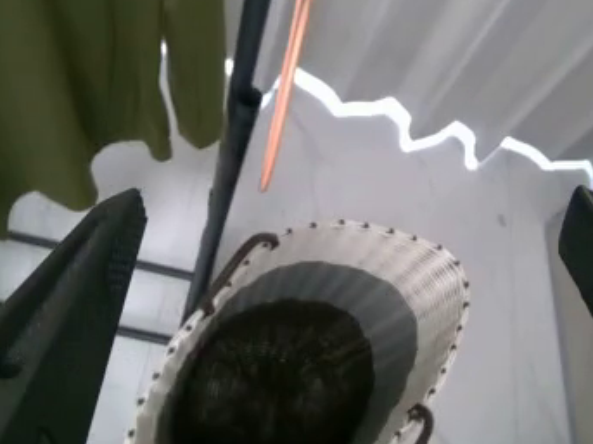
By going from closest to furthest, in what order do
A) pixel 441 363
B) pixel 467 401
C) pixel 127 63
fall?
pixel 127 63
pixel 441 363
pixel 467 401

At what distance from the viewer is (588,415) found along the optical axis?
3.927 ft

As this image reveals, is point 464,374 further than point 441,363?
Yes

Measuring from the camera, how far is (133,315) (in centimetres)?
113.5

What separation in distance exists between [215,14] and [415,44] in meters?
0.734

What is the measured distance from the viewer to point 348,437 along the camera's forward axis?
100.7cm

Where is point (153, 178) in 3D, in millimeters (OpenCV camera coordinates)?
(-317, -98, 1260)

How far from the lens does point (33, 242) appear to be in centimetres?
114.2

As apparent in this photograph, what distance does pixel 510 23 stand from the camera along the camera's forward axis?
109.3 centimetres

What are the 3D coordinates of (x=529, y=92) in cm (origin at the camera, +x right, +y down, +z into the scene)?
(53.3, -29.6, 125.6)

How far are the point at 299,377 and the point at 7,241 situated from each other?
2.127 ft

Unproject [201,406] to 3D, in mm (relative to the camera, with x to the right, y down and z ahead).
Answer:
(-176, 344, 1054)

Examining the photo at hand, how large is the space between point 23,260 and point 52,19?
0.736m

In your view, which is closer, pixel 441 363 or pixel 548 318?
pixel 441 363

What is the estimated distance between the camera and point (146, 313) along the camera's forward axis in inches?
44.80

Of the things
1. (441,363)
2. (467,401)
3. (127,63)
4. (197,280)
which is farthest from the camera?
(467,401)

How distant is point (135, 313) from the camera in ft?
3.724

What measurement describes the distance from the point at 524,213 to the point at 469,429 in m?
0.582

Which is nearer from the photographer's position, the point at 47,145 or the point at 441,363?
the point at 47,145

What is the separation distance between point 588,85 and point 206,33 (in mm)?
952

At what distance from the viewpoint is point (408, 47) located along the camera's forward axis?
1.255 metres

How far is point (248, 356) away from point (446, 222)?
1.968 feet

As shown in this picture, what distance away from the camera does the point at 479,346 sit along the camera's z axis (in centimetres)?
126.3
